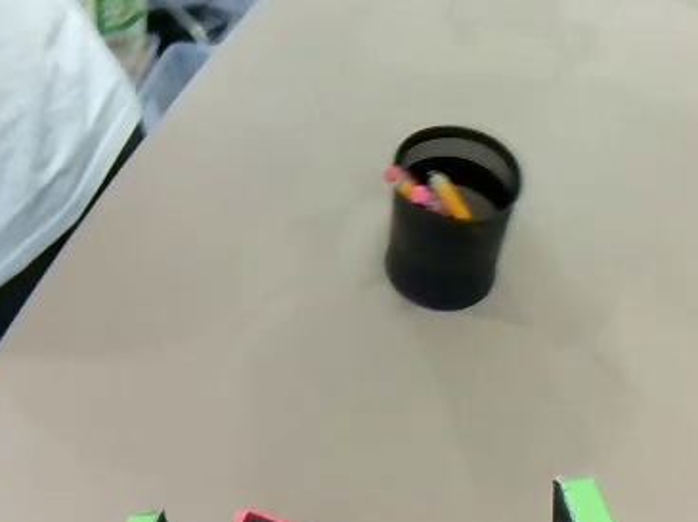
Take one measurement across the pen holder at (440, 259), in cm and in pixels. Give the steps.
True size ≈ 12.3 cm
Opposite edges: (446, 308), (461, 129)
Size in the image = √((461 - 446)² + (308 - 129)²) = 180 px
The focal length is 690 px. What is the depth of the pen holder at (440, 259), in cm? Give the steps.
Depth = focal length · true size / size in the image = 690 · 12.3 / 180 = 47.1 cm
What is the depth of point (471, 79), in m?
0.622
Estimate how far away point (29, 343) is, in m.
0.471
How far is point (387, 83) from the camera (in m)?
0.617
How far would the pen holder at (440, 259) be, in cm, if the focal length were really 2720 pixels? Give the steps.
Depth = focal length · true size / size in the image = 2720 · 12.3 / 180 = 185.9 cm
